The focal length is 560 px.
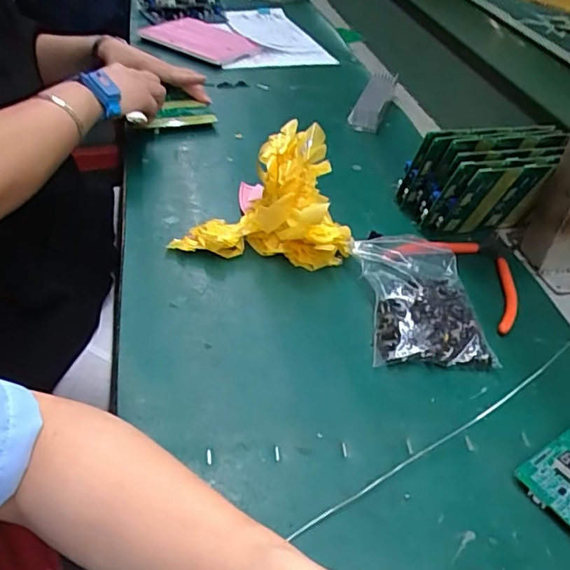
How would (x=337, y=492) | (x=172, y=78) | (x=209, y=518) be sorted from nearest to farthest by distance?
(x=209, y=518) → (x=337, y=492) → (x=172, y=78)

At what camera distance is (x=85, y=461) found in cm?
30.0

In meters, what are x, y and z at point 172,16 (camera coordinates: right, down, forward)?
(-0.189, -0.451, 0.940)

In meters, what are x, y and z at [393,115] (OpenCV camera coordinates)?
(0.157, -0.244, 0.806)

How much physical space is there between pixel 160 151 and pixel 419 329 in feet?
1.273

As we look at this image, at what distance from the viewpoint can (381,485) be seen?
0.367 meters

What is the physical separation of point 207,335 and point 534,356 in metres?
0.277

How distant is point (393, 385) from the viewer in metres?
0.435

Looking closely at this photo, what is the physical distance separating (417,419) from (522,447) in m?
0.076

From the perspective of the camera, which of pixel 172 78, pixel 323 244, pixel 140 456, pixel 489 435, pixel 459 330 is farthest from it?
pixel 172 78

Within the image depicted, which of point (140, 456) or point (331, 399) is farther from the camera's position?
point (331, 399)

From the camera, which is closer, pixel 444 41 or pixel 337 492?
pixel 337 492

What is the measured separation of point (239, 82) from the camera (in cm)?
83.0

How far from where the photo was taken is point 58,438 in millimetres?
308

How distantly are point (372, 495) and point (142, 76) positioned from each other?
1.665 feet

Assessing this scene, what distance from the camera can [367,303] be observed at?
49.5 centimetres

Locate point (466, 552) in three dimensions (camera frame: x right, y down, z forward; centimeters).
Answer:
(10.9, 16.2, 33.7)

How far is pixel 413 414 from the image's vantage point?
1.357ft

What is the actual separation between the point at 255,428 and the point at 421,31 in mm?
915

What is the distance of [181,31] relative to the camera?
910 millimetres

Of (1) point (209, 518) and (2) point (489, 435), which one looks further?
(2) point (489, 435)

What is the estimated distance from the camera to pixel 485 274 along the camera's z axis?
55.3 cm

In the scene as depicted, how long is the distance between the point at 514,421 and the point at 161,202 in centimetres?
39.3
